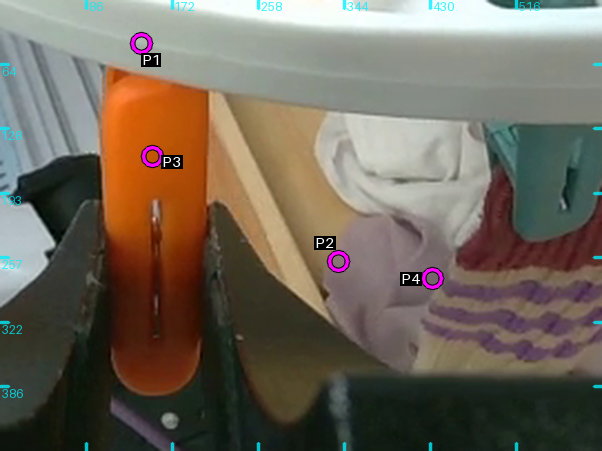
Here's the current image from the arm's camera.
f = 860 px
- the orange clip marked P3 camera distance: 11.2cm
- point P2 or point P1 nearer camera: Point P1
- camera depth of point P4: 53.4cm
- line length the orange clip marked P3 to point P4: 43.4cm
